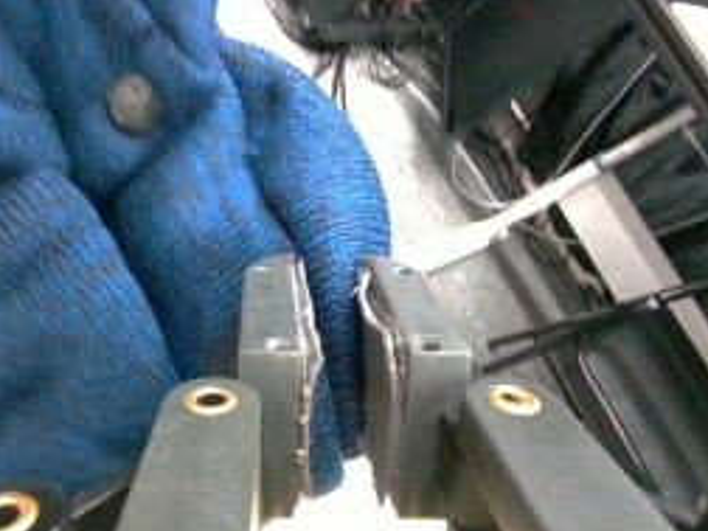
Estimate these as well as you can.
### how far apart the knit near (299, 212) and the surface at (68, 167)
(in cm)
4.1

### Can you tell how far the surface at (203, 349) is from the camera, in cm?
9.8

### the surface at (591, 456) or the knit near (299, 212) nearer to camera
surface at (591, 456)

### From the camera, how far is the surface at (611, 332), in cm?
109.4

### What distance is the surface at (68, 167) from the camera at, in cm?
10.0

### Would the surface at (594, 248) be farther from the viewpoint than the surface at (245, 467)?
yes

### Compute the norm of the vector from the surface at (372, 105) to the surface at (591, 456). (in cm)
177.6

